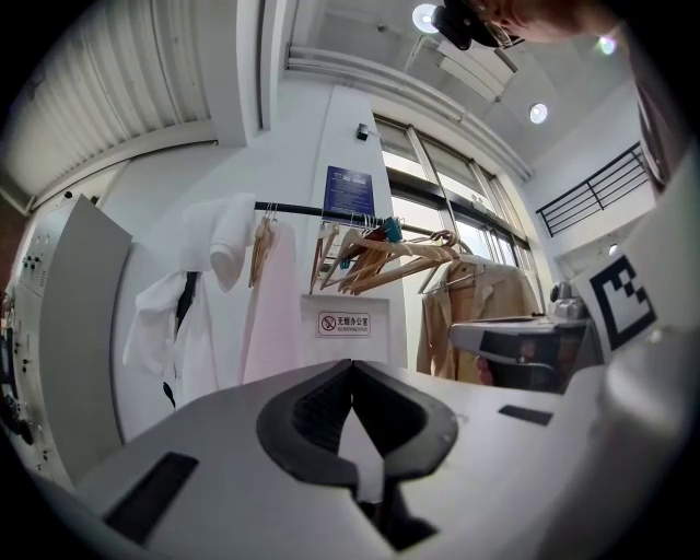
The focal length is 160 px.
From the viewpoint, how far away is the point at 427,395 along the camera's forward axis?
2.41 inches

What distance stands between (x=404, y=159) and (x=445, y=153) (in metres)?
1.393

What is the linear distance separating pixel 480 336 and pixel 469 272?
580 millimetres

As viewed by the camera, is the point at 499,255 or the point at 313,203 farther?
the point at 499,255

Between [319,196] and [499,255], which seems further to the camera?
[499,255]

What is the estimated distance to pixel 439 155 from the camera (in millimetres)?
2299

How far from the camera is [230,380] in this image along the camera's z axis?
0.523m

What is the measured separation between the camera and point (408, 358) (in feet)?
2.657

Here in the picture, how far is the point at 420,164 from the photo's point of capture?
201.6 cm

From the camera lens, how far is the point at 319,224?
0.809m

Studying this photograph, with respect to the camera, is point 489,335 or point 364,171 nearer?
point 489,335

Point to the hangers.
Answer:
(377, 251)

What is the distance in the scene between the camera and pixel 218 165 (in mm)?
794

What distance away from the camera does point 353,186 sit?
3.129ft

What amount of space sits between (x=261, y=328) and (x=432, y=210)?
83.26 inches

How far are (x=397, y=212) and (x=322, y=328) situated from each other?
138.7cm

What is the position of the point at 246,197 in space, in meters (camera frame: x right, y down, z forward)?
(-0.298, -0.237, 0.403)

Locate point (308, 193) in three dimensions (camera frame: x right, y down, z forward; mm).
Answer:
(-236, -499, 875)
